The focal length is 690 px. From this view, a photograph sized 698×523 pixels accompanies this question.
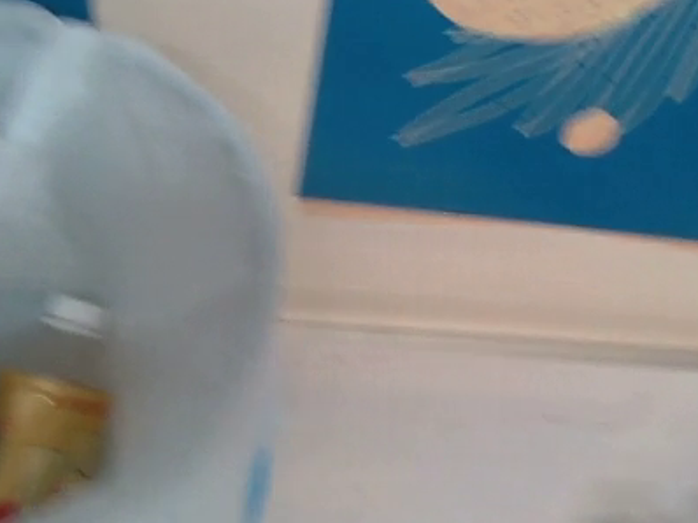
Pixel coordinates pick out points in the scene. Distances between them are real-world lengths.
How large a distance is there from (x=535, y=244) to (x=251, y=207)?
0.326 metres

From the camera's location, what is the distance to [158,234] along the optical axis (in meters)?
0.334

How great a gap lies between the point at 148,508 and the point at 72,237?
0.199 metres

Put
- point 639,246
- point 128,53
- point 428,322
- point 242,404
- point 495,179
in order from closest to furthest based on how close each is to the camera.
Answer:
point 242,404 < point 128,53 < point 495,179 < point 639,246 < point 428,322

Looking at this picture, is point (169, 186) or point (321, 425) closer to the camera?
point (169, 186)

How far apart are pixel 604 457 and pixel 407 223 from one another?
251mm

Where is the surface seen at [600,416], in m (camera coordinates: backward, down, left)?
(-0.569, 0.132, -0.215)

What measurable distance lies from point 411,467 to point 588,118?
279 mm

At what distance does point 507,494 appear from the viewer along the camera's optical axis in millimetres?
507

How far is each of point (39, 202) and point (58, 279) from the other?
44 mm

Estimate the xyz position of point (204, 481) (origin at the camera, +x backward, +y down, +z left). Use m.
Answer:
(-0.222, 0.072, 0.047)

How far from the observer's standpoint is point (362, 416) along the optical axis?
533 millimetres

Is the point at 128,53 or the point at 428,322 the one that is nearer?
the point at 128,53

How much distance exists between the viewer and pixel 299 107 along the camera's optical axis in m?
0.441

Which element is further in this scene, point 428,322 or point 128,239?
point 428,322

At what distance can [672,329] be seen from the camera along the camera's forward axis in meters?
0.632

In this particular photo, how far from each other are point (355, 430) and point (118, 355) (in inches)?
8.30

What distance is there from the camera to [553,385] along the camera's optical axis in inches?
23.00

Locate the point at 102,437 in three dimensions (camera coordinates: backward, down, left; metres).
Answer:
(-0.384, 0.098, 0.136)

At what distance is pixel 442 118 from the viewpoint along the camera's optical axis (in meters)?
0.450

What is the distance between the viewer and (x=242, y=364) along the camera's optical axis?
0.222 meters

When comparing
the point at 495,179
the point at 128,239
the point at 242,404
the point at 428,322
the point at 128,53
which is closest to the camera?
the point at 242,404

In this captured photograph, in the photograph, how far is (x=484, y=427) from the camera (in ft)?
1.784
